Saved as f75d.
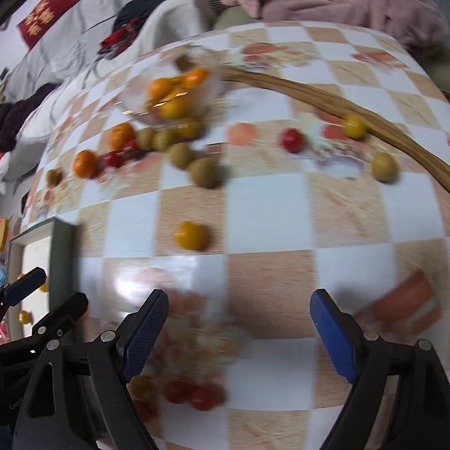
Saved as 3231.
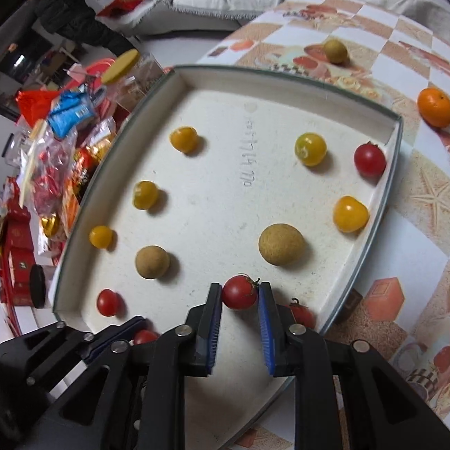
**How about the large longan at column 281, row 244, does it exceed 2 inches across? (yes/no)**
no

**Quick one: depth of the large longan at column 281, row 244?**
4.4 inches

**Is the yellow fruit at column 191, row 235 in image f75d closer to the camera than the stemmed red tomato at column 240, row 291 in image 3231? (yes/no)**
no

